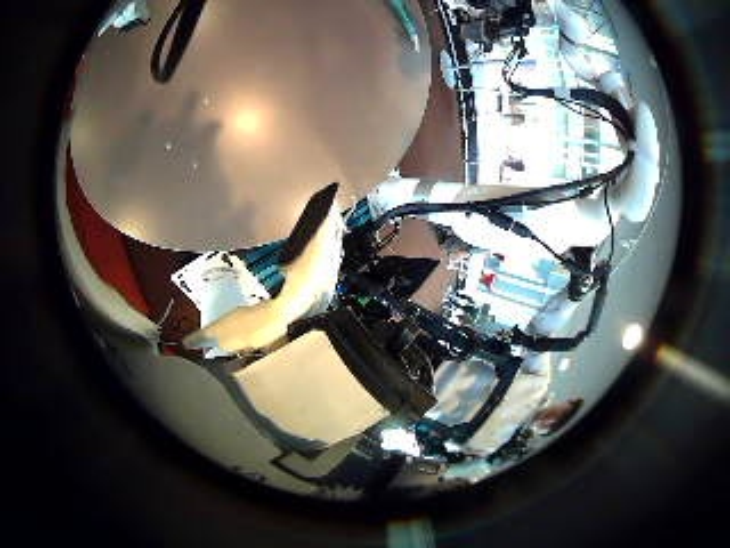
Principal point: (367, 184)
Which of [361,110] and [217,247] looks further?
[361,110]

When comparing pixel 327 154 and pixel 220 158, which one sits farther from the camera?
pixel 327 154

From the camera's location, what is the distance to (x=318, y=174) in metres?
0.276

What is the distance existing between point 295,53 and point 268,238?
0.287 meters

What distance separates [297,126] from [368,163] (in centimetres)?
15.7

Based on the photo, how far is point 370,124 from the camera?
1.096ft

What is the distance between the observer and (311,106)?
0.247m

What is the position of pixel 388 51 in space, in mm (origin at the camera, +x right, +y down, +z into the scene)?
(49, -310, 335)

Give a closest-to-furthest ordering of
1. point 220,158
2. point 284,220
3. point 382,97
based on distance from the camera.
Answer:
point 220,158, point 284,220, point 382,97

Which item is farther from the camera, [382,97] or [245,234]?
[382,97]

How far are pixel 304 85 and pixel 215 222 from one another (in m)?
0.234

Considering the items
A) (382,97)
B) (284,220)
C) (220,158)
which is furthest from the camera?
(382,97)

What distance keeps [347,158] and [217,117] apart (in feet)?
0.708

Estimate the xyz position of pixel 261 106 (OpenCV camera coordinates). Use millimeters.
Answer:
(-145, -107, 198)

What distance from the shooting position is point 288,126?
230 mm

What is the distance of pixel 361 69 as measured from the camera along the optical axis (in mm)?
297

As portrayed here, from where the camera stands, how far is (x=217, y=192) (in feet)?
0.581

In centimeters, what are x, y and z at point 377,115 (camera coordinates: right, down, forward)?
(2.0, -14.5, 34.2)

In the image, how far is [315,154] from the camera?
0.879 ft

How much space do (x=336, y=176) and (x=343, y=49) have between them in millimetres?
238

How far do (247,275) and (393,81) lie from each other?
1.658 feet

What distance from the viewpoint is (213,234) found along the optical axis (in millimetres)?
176

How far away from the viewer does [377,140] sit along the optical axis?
354 millimetres
